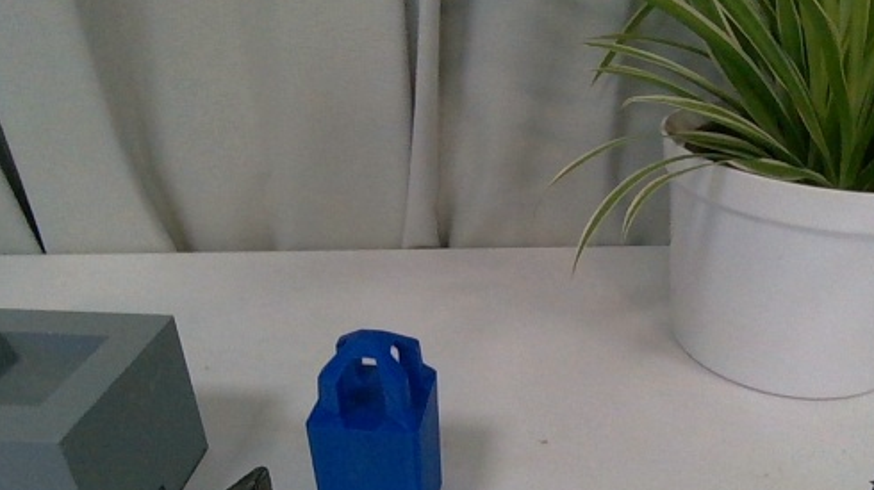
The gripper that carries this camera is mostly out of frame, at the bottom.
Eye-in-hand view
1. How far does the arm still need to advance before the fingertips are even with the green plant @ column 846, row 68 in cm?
29.5
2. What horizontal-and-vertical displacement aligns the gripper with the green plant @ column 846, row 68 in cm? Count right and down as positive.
[16.5, -0.5]
